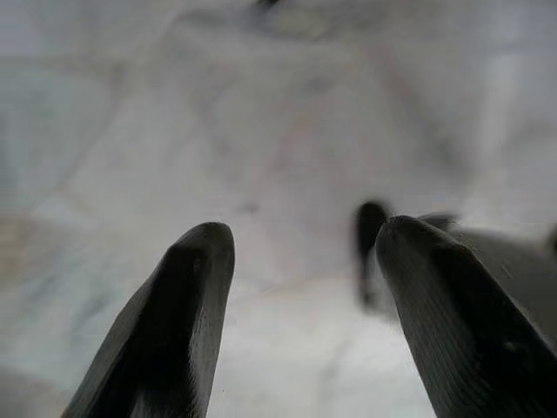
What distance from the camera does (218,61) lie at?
767mm

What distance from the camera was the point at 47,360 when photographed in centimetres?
82.6

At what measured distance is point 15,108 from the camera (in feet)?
2.746

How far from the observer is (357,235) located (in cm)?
66.6

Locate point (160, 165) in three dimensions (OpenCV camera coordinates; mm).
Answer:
(-267, -99, 781)

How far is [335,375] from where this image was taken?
0.660 metres

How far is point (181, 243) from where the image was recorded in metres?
0.079

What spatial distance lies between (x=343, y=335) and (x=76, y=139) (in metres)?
0.724

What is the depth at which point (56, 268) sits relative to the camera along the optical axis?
2.696 feet

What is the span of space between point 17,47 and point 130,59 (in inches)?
11.54

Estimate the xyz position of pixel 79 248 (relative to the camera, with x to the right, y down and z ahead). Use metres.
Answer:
(-0.465, 0.089, 0.812)

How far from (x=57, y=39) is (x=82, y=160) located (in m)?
0.292

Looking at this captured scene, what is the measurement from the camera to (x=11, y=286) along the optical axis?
84.0 cm

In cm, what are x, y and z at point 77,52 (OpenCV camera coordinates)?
(-47.0, -36.4, 81.1)

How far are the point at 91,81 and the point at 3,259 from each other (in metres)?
0.476

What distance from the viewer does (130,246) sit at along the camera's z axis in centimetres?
79.3

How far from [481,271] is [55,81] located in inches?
39.01

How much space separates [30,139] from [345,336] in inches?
32.79
